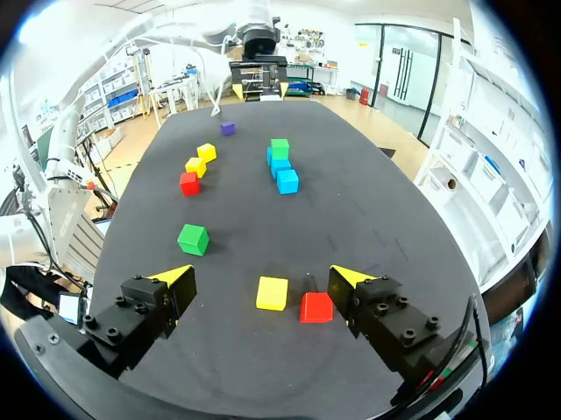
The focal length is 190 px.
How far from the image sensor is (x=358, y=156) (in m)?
0.421

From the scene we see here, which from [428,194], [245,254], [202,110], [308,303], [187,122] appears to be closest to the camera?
[308,303]

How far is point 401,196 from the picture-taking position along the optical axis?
0.322 m

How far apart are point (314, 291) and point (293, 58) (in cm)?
460.1

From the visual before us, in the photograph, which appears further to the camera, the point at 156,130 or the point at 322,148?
the point at 156,130

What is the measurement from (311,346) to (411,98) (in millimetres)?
4462

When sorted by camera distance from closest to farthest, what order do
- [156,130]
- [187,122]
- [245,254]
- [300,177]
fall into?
[245,254]
[300,177]
[187,122]
[156,130]

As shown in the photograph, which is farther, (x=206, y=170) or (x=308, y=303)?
(x=206, y=170)

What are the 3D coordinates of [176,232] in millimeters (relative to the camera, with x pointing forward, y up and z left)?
(259, -44, 142)

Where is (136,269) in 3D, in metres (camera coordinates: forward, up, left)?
(0.208, -0.097, 0.194)

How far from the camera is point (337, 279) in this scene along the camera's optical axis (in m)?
0.091

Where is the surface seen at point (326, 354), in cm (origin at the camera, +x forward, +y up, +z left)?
(14.6, -16.7, -6.3)

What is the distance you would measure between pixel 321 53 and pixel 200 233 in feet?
16.161

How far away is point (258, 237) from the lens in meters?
0.258

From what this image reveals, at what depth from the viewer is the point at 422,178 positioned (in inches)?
45.99

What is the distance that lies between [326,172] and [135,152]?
2547 mm

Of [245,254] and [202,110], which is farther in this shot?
[202,110]

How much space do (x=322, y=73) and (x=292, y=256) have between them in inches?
192.93

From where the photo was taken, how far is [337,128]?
539 mm

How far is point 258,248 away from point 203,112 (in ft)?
2.078

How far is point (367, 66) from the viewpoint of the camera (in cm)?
320.5

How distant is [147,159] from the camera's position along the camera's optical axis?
1.348 ft

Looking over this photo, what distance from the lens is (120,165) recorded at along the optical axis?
69.33 inches
